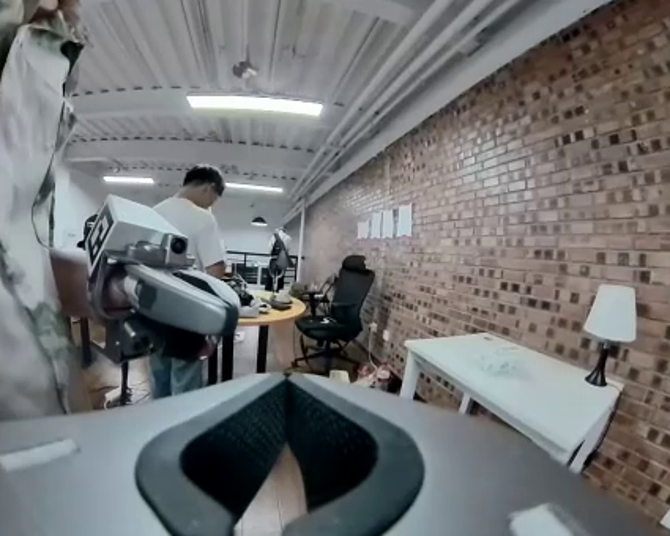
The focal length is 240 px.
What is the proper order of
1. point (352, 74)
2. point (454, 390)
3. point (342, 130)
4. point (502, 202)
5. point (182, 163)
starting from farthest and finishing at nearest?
1. point (182, 163)
2. point (342, 130)
3. point (352, 74)
4. point (454, 390)
5. point (502, 202)

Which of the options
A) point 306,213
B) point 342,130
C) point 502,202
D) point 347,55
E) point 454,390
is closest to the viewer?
point 502,202

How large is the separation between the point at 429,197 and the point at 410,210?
0.253m

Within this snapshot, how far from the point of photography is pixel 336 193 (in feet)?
12.980

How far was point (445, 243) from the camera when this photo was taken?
65.99 inches

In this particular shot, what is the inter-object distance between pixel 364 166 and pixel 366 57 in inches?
52.23

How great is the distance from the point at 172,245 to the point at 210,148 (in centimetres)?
433.6

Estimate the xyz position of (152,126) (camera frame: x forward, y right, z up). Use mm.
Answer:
(2683, -2762, 2245)

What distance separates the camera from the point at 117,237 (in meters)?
0.144

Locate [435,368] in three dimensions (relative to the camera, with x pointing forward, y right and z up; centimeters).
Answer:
(89.6, 40.4, -38.9)

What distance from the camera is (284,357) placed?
2.254 m

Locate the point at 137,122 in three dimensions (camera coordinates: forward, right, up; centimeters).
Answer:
(246.8, -287.6, 224.6)

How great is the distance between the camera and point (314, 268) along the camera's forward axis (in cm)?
500.7

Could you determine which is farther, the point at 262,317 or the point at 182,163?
the point at 182,163

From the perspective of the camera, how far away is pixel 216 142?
3469 millimetres

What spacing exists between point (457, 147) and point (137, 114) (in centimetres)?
333.1

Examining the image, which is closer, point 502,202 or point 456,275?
point 502,202

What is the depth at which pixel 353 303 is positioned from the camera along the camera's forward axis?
7.334 ft

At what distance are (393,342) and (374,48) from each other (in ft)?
8.552

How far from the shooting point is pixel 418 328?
1.880 metres

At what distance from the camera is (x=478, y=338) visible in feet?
3.937

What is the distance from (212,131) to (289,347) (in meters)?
3.417

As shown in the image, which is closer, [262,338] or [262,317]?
[262,317]
